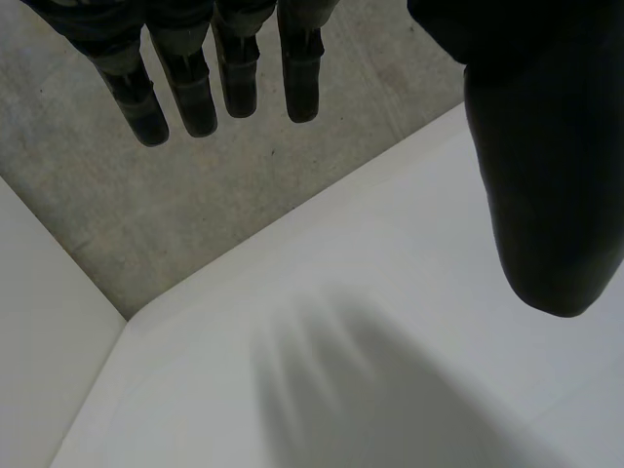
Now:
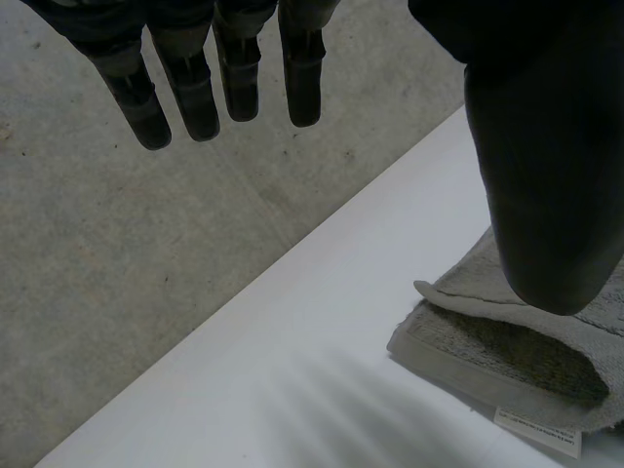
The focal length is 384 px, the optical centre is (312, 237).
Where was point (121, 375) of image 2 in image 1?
[222, 240]
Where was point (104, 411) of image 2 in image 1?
[206, 269]
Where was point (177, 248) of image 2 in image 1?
[287, 121]
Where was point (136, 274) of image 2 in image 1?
[244, 142]
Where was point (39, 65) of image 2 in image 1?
out of view
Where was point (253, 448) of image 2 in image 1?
[372, 286]
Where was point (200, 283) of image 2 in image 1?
[305, 162]
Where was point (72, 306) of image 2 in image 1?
[185, 165]
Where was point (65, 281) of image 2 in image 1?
[180, 138]
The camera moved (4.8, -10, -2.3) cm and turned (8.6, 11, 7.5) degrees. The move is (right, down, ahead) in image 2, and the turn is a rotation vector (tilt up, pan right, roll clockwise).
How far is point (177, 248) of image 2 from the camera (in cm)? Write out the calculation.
In image 1: (287, 121)
Lens distortion: small
Without the rotation = (287, 121) rotated by (-8.6, -11, -7.5) degrees = (202, 188)
Disparity in y = 188 - 248 = -60 px
Pixels from centre = 188 - 237 = -49 px
Depth = (focal length * move down - pixels from centre * move ahead) / disparity = (384 * (-10) - (-49) * (-2.3)) / (-60) = (-3840 - 112.7) / (-60) = -3952.7 / (-60) = 65.9 cm
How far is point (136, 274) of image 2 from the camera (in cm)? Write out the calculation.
In image 1: (244, 142)
Lens distortion: small
Without the rotation = (244, 142) rotated by (-8.6, -11, -7.5) degrees = (158, 213)
Disparity in y = 213 - 274 = -61 px
Pixels from centre = 213 - 237 = -24 px
Depth = (focal length * move down - pixels from centre * move ahead) / disparity = (384 * (-10) - (-24) * (-2.3)) / (-61) = (-3840 - 55.2) / (-61) = -3895.2 / (-61) = 63.9 cm
